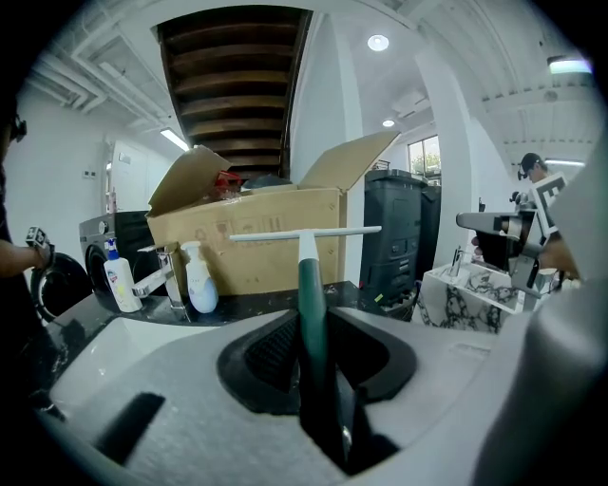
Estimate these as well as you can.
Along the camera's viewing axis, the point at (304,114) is 1130 millimetres out.
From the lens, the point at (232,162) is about 1730 millimetres away.
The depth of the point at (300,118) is 1268 millimetres.
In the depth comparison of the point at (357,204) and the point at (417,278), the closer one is the point at (357,204).
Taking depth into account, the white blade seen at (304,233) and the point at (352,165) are 328 millimetres apart.
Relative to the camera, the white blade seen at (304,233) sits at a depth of 176 millimetres.
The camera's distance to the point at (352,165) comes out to 385 millimetres.
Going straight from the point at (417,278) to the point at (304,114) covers 1901 millimetres.
